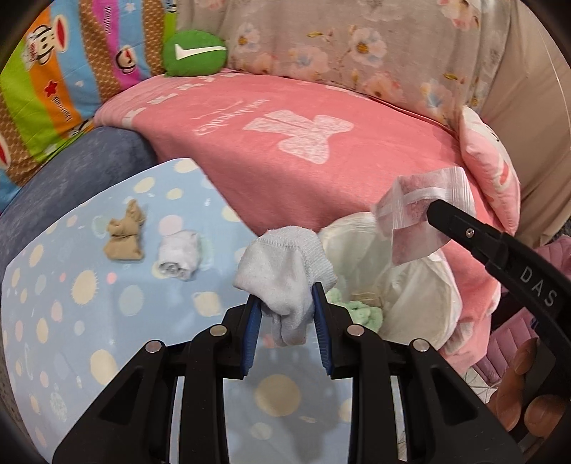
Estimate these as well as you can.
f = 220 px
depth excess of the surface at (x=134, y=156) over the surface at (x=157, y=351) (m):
0.516
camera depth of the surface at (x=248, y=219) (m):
0.533
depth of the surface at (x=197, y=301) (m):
0.261
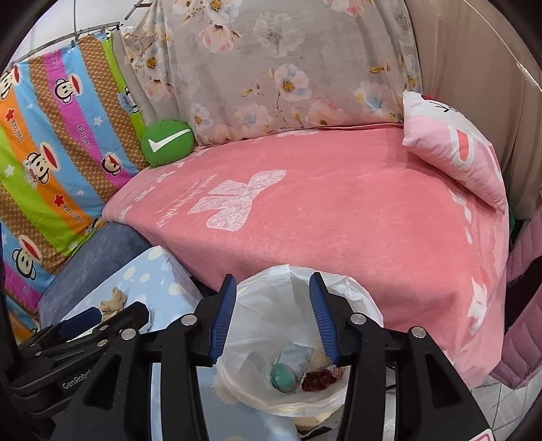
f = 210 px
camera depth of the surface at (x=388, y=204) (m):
0.383
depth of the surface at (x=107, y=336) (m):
0.078
